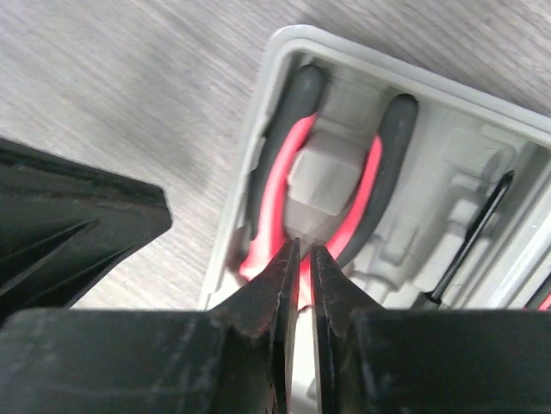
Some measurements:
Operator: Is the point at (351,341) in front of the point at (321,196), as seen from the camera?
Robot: Yep
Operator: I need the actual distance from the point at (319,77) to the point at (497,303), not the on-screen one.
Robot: 119 millimetres
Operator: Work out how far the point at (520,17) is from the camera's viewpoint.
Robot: 130 millimetres
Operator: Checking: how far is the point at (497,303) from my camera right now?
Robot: 150 millimetres
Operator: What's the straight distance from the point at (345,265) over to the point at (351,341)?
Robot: 130 millimetres
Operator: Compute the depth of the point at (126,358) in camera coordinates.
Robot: 33 millimetres
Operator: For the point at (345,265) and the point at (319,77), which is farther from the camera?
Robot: The point at (345,265)
